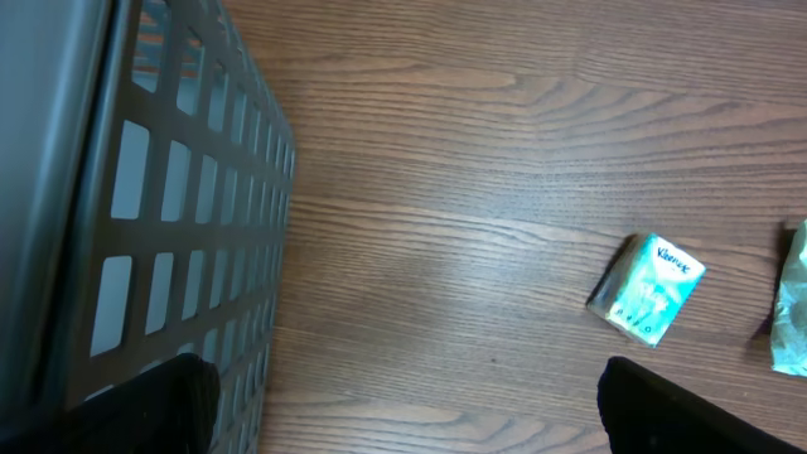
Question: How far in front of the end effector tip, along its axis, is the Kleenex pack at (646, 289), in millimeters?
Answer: Approx. 184 mm

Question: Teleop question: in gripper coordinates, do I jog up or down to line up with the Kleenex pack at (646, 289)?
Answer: Down

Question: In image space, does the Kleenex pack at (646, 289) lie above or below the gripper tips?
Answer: Above

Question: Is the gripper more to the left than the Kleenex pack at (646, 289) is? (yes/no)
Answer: Yes

